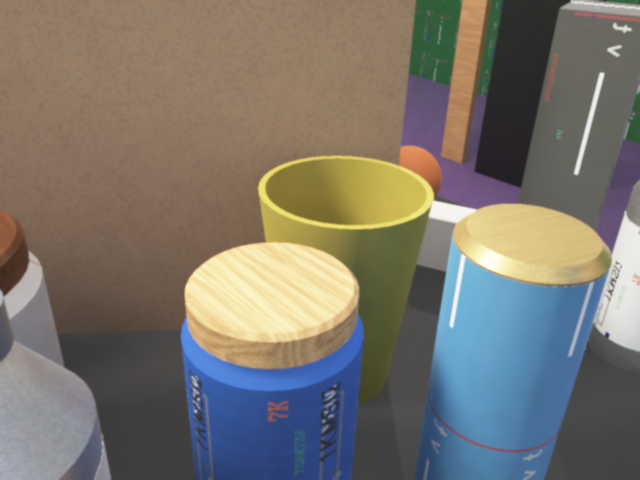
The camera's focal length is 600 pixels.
In camera coordinates, the jar seen at (272, 364) has a depth of 19.3 cm.
Measured from the camera, the can seen at (509, 342) is 19.9 cm away.
The depth of the spot at (556, 119) is 33.4 cm.
From the lens, the spot at (393, 46) is about 29.7 cm away.
The spot at (602, 181) lies at roughly 33.5 cm from the camera.
